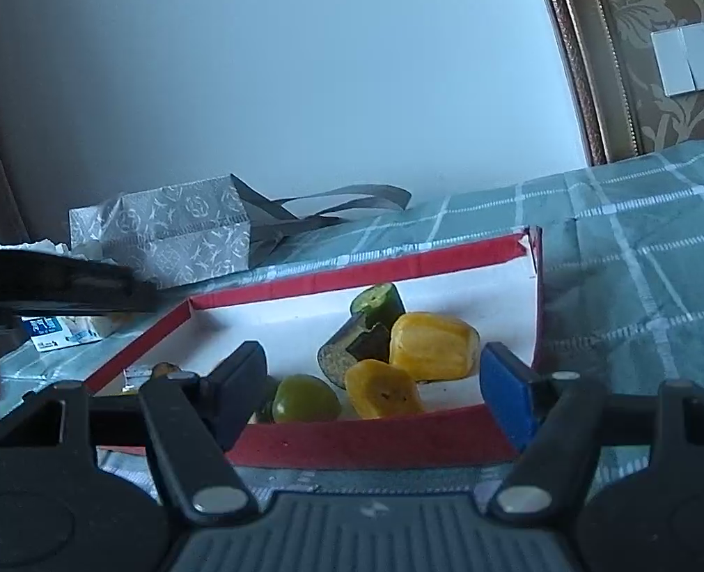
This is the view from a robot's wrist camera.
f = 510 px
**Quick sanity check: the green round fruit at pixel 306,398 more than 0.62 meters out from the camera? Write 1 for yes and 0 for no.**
0

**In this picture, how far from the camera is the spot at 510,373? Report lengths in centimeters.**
10.5 centimeters

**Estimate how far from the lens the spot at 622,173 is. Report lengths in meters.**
0.517 meters

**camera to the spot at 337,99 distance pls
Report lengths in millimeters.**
786 millimeters

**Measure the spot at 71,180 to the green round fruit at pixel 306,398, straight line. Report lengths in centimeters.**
102.2 centimeters

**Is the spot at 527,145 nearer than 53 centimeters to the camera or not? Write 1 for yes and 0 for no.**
0

